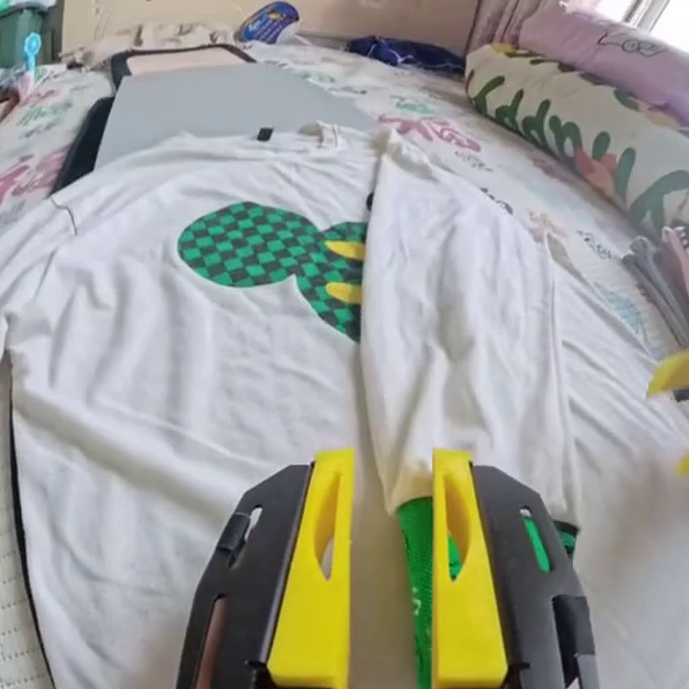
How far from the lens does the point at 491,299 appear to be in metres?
0.458

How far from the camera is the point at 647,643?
0.647ft

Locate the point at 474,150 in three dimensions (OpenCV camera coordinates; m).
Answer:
(0.340, -0.563, 0.986)

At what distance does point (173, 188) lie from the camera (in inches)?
20.66

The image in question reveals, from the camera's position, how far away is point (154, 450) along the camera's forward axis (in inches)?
10.30

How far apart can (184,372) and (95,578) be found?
179 millimetres

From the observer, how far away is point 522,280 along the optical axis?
20.27 inches

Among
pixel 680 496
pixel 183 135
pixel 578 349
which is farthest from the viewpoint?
pixel 183 135

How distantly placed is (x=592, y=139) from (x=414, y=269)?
118.4 cm

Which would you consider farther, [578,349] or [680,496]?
[578,349]

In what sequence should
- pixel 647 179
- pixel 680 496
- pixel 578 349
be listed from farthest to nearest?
pixel 647 179 > pixel 578 349 > pixel 680 496

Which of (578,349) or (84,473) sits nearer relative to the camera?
(84,473)

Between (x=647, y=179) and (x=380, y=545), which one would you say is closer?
(x=380, y=545)

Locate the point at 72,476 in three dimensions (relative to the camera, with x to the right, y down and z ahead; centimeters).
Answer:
(-21.2, 8.4, 24.0)

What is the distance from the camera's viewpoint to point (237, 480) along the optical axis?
259mm

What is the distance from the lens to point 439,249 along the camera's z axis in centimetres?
50.8

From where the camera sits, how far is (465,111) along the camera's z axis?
4.741 ft

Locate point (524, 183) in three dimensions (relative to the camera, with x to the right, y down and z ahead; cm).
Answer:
(44.9, -44.9, 90.7)

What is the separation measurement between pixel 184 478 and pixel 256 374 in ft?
0.359

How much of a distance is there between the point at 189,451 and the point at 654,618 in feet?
1.484

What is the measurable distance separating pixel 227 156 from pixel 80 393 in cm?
48.9

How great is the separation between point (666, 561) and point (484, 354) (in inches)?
12.10

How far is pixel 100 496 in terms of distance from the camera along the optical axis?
0.234 meters
